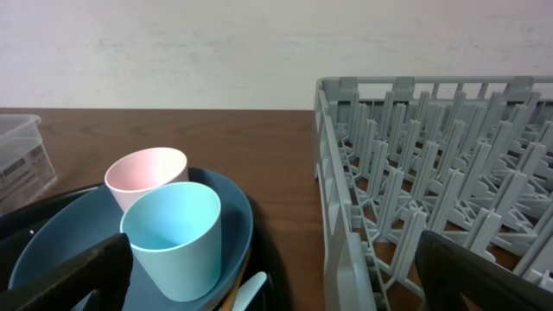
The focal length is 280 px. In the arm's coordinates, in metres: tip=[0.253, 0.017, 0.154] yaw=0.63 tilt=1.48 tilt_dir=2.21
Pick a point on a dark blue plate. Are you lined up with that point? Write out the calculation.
Dark blue plate: pixel (83, 225)
Where the gripper would land if lowered vertically: below the image
Error right in the image: about -0.208 m
Error up in the image: about 0.148 m
Image right, in the arm's axes = (cos(yaw), sin(yaw)) = (cos(0.63), sin(0.63)) = (0.808, 0.589)
Image up, in the arm's axes = (-sin(yaw), cos(yaw)) = (-0.589, 0.808)
Move = error right * image right + error up * image up = -0.208 * (0.808, 0.589) + 0.148 * (-0.589, 0.808) = (-0.255, -0.003) m
New position = tip + move = (0.253, 0.017) + (-0.255, -0.003) = (-0.002, 0.014) m
Length of the move = sqrt((-0.255)^2 + (-0.003)^2) = 0.255 m
Lined up (within 0.02 m)? 0.255 >= 0.02, so no
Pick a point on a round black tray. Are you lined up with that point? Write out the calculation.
Round black tray: pixel (23, 221)
Where the gripper would land if lowered vertically: below the image
Error right in the image: about -0.303 m
Error up in the image: about 0.174 m
Image right, in the arm's axes = (cos(yaw), sin(yaw)) = (cos(0.63), sin(0.63)) = (0.808, 0.589)
Image up, in the arm's axes = (-sin(yaw), cos(yaw)) = (-0.589, 0.808)
Move = error right * image right + error up * image up = -0.303 * (0.808, 0.589) + 0.174 * (-0.589, 0.808) = (-0.347, -0.038) m
New position = tip + move = (0.253, 0.017) + (-0.347, -0.038) = (-0.094, -0.021) m
Length of the move = sqrt((-0.347)^2 + (-0.038)^2) = 0.349 m
Lined up (within 0.02 m)? 0.349 >= 0.02, so no
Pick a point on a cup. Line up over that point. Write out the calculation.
Cup: pixel (171, 219)
Where the gripper would land if lowered vertically: below the image
Error right in the image: about -0.100 m
Error up in the image: about 0.125 m
Image right, in the arm's axes = (cos(yaw), sin(yaw)) = (cos(0.63), sin(0.63)) = (0.808, 0.589)
Image up, in the arm's axes = (-sin(yaw), cos(yaw)) = (-0.589, 0.808)
Move = error right * image right + error up * image up = -0.100 * (0.808, 0.589) + 0.125 * (-0.589, 0.808) = (-0.154, 0.042) m
New position = tip + move = (0.253, 0.017) + (-0.154, 0.042) = (0.099, 0.059) m
Length of the move = sqrt((-0.154)^2 + 0.042^2) = 0.160 m
Lined up to begin with (within 0.02 m)? 0.160 >= 0.02, so no
